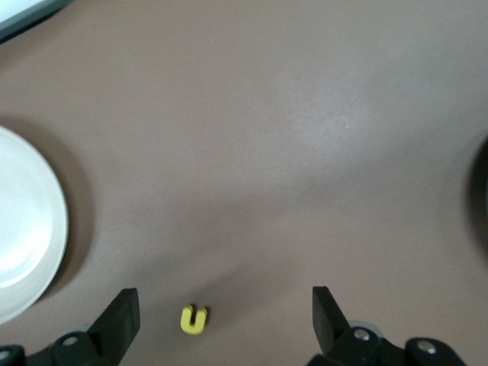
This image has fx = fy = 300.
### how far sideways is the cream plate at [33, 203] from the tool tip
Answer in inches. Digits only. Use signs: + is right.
-7.9

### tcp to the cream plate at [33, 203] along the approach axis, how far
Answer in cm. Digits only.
13.5

